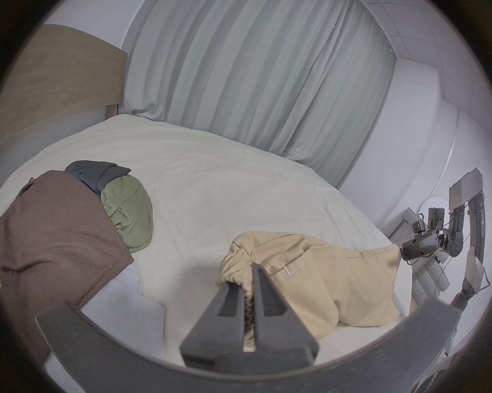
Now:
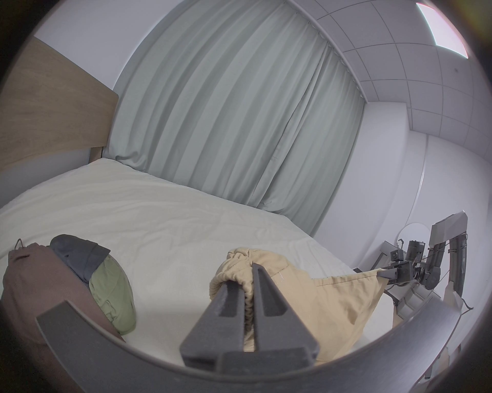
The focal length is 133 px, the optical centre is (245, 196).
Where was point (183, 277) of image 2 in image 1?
[209, 196]
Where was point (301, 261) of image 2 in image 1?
[329, 204]
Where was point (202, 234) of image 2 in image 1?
[227, 166]
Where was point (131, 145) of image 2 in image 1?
[146, 97]
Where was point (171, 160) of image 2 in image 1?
[189, 108]
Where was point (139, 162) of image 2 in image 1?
[156, 113]
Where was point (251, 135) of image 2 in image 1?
[273, 77]
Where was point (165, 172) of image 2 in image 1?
[184, 120]
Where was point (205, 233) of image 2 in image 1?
[231, 165]
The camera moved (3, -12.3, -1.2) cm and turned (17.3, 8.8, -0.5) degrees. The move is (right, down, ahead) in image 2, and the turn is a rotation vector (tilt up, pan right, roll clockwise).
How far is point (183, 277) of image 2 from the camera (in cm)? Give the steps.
In image 1: (209, 196)
Lens distortion: too large to triangulate
Estimated depth ≈ 29.9 cm
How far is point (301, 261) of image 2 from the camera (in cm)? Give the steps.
In image 1: (329, 204)
Lens distortion: too large to triangulate
Estimated depth ≈ 66.9 cm
